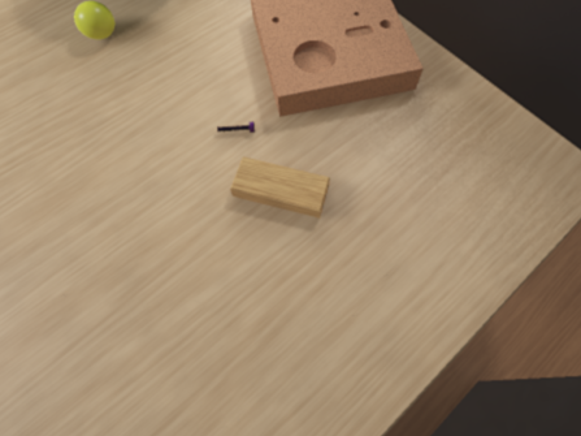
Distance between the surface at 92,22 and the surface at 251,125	20.9 cm
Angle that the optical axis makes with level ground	68°
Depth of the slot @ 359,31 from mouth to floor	0.4 cm
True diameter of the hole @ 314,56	4.4 cm
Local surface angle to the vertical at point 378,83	1°
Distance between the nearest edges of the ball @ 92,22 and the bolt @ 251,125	17.5 cm
